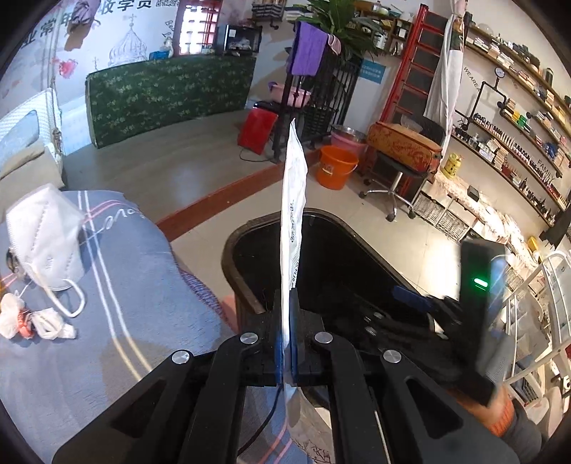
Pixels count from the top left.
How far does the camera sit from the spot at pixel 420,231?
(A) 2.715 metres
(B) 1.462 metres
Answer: (B) 1.462 metres
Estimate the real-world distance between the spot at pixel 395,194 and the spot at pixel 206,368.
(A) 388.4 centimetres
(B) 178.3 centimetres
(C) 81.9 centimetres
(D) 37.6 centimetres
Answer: (B) 178.3 centimetres
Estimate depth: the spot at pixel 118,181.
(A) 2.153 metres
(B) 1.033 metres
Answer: (B) 1.033 metres
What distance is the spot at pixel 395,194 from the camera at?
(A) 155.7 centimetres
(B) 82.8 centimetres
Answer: (A) 155.7 centimetres
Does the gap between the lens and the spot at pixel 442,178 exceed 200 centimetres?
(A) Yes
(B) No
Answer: (B) No
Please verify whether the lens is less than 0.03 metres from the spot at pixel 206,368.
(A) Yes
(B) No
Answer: (B) No
